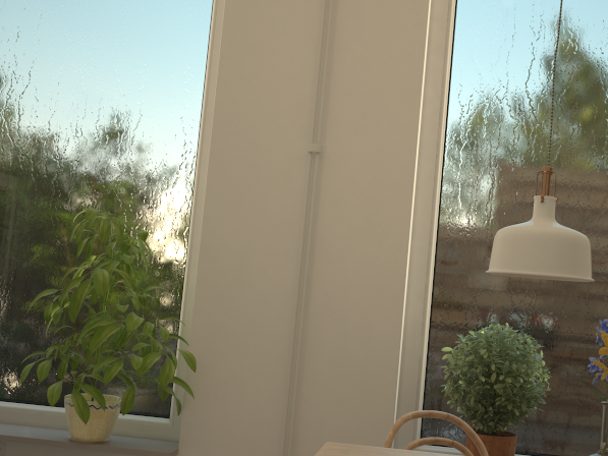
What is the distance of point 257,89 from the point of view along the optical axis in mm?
3405

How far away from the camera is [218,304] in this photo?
3.37 meters

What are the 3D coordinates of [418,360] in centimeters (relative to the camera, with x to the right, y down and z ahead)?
(43, 50, 337)

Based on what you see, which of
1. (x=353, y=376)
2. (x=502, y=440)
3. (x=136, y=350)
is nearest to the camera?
(x=502, y=440)

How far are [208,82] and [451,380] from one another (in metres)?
1.49

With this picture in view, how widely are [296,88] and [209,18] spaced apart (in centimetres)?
54

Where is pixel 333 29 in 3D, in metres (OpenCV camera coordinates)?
(0.11, -0.75, 3.38)

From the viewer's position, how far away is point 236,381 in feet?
10.9

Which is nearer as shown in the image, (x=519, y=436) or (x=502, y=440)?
(x=502, y=440)

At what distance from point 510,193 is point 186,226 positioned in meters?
1.27

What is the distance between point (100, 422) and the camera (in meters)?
3.31

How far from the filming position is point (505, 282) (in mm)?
3372

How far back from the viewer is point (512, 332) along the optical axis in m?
3.12

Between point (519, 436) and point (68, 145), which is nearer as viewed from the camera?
point (519, 436)

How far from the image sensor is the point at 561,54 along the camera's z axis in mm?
3401

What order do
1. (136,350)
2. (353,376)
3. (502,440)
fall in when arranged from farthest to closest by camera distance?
(136,350)
(353,376)
(502,440)

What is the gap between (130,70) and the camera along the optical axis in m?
3.68

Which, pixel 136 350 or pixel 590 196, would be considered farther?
pixel 136 350

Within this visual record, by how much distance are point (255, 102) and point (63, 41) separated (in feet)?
2.96

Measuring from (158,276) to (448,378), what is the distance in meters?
1.20

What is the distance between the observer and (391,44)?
3.34 metres

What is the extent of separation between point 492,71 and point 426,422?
1366 millimetres

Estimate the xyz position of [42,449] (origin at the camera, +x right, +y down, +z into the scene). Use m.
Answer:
(-0.96, 0.82, 3.43)
